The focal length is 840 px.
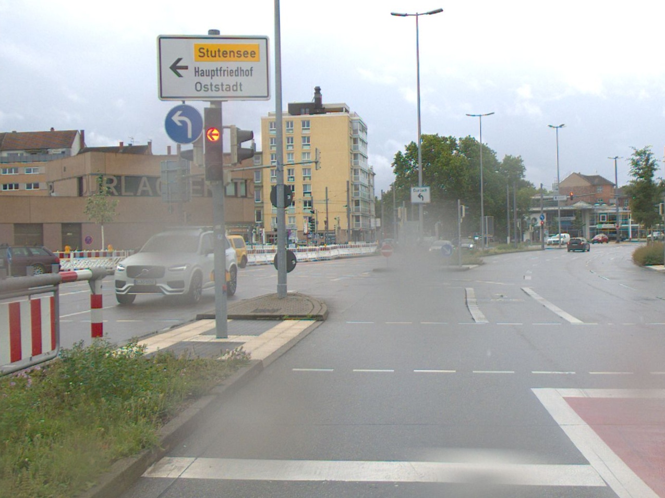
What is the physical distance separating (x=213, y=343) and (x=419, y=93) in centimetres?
3048

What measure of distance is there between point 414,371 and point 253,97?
17.6 feet

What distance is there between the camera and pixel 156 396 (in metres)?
6.46

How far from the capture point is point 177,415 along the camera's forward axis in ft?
22.9

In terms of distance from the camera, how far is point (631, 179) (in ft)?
170

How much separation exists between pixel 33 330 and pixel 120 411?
7.00ft

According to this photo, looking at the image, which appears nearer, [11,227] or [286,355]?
[286,355]

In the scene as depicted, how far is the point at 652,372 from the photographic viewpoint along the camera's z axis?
9.68m

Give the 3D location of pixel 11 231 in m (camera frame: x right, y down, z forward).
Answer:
(-20.59, -1.10, 56.23)

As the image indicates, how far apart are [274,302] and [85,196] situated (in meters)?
44.6

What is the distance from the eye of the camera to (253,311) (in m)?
17.0

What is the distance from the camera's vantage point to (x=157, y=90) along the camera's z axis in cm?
1306

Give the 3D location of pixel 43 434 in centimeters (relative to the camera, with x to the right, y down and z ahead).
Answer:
(-202, 124, 612)

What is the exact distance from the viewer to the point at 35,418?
19.8ft

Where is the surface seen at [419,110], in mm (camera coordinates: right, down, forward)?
(4313, -6577, 41445)

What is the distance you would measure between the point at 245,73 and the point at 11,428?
27.0 feet

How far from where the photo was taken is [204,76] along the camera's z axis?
43.2 feet

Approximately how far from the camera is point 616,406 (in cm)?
778

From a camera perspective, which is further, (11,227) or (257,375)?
(11,227)

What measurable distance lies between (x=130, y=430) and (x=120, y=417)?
374 mm

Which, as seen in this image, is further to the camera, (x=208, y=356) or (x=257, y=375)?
(x=208, y=356)

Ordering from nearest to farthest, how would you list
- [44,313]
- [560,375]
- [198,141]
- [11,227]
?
[44,313] → [560,375] → [198,141] → [11,227]

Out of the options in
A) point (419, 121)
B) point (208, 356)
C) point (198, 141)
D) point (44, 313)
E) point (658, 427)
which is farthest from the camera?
point (419, 121)
